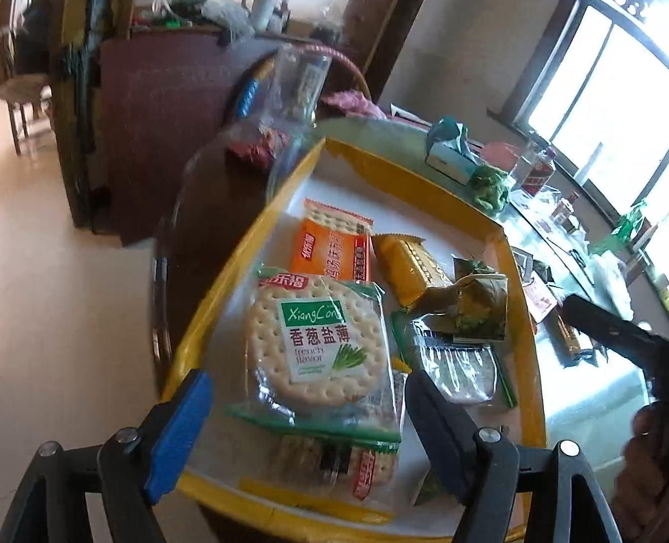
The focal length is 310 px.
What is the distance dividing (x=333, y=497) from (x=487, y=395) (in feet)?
0.414

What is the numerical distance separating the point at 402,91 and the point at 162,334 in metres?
2.038

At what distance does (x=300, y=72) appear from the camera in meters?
0.381

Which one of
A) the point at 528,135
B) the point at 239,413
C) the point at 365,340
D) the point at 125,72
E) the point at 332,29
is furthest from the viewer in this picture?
the point at 528,135

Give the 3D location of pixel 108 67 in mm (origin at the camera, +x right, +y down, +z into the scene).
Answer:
(-701, -688, 620)

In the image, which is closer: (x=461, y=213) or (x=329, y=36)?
(x=461, y=213)

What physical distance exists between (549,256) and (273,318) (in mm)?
586

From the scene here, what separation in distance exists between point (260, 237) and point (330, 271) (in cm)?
5.1

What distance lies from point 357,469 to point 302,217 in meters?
0.176

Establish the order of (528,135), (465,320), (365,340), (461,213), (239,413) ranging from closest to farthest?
(239,413) → (365,340) → (465,320) → (461,213) → (528,135)

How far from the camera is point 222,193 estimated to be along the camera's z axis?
305 millimetres

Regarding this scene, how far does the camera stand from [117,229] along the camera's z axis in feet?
3.365

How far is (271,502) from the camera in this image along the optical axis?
10.7 cm

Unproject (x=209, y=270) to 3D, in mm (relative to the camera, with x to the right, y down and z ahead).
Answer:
(-101, -2, 237)

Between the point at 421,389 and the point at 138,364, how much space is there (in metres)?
0.960

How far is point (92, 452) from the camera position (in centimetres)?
5.3

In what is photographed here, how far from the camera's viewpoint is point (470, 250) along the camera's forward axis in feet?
1.071

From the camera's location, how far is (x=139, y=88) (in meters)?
0.753

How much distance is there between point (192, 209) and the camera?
0.275m

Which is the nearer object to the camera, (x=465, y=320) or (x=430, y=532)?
(x=430, y=532)

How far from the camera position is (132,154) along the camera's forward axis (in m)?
0.892

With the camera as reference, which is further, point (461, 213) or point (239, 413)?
point (461, 213)

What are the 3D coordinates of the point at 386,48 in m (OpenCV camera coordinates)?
(0.341, -1.323, 1.456)
